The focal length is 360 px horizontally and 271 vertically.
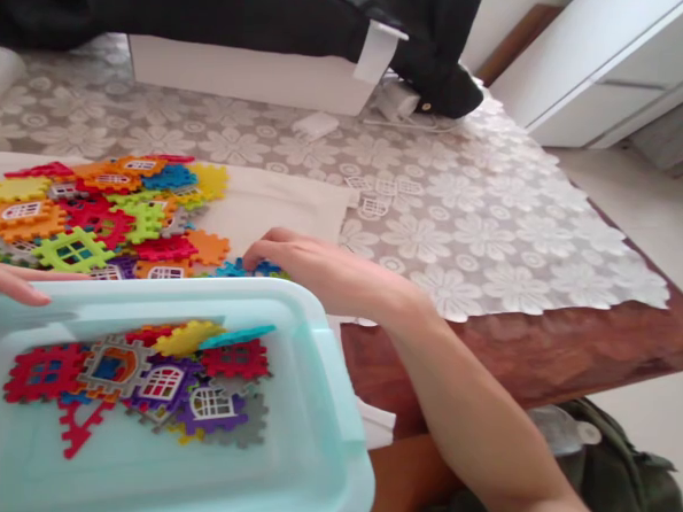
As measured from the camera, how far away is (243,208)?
0.410 meters

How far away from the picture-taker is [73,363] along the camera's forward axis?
9.28 inches

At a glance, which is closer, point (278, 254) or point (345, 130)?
point (278, 254)

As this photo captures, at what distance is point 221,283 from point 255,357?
4.05 inches

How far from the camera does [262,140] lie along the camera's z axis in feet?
1.648

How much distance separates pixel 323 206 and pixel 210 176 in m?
0.142

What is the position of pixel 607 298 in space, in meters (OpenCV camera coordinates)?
(0.321, 0.073, 0.550)

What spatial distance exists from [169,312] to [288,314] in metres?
0.087

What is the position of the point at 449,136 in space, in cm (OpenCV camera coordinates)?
(16.3, -25.7, 66.4)

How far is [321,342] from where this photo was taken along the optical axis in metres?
0.223

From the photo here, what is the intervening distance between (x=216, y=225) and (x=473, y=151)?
1.542 feet

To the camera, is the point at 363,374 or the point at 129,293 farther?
the point at 363,374

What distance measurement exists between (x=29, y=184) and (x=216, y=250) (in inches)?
7.88

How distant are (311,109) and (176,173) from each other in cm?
30.1

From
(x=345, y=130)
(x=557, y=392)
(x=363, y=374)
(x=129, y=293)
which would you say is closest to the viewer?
(x=129, y=293)

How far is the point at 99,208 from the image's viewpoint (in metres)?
0.302

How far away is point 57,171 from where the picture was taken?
0.307 meters

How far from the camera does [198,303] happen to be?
24.5cm

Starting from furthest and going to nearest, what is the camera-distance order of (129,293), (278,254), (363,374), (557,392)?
(557,392), (363,374), (278,254), (129,293)

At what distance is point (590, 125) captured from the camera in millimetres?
2461

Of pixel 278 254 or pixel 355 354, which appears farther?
pixel 355 354

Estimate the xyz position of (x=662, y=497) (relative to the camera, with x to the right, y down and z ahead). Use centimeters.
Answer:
(47.6, 49.4, 67.4)

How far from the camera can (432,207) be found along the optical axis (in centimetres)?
53.9
